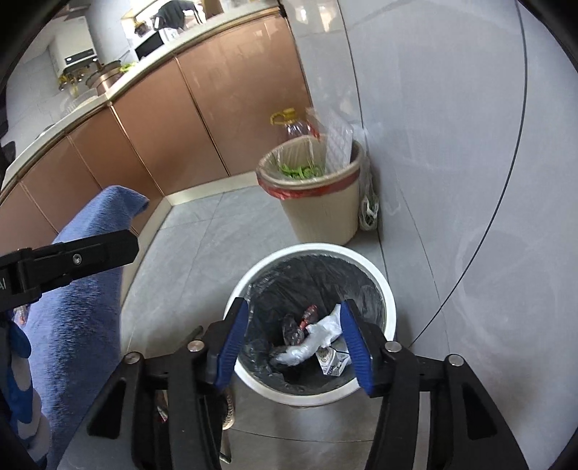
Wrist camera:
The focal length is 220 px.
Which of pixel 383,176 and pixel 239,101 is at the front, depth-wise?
pixel 383,176
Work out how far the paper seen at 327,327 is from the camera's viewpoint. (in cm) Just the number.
39.9
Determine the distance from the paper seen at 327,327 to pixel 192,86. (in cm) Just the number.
94.2
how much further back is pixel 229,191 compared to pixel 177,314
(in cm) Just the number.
40.6
